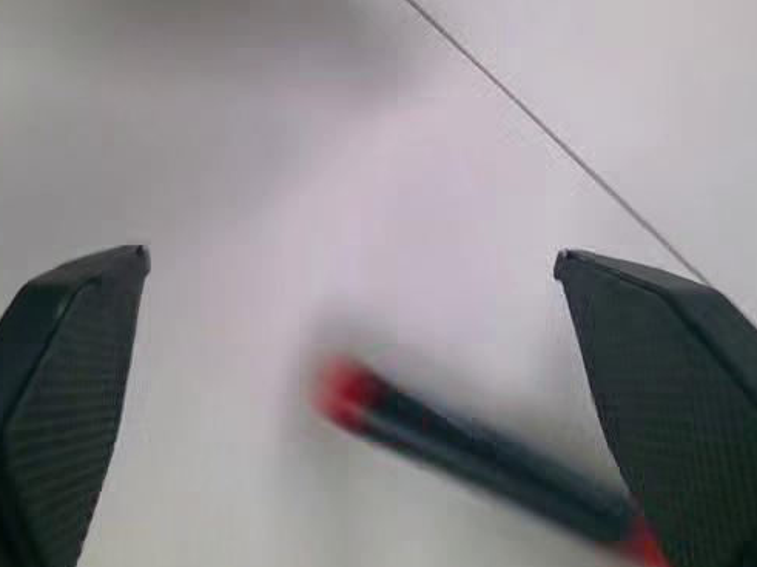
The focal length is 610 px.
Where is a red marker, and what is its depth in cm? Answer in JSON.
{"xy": [486, 455], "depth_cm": 16.9}
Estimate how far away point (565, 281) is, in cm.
10.1
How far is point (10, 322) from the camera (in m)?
0.068
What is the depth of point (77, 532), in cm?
7.1
